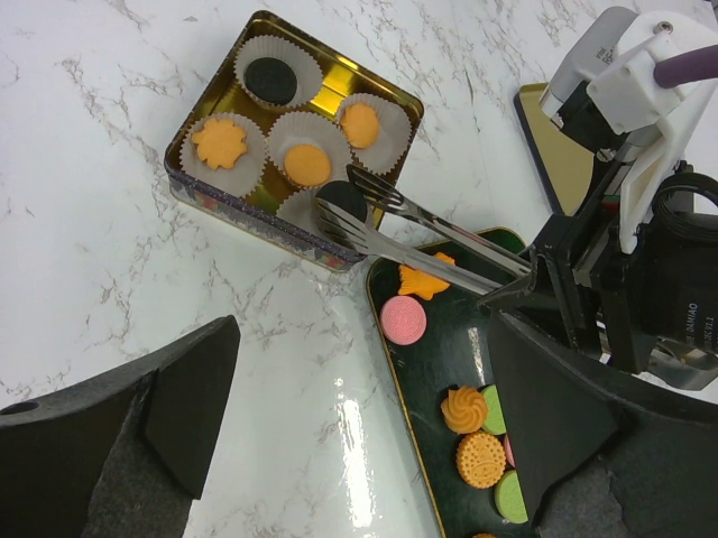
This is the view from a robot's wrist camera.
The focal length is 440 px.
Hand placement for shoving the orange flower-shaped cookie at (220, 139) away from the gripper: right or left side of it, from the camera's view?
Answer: Right
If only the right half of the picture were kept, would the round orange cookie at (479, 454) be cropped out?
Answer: No
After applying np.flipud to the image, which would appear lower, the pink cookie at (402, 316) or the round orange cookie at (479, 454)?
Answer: The pink cookie
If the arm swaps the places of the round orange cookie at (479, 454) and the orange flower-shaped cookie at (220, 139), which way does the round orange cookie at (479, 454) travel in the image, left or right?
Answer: Left
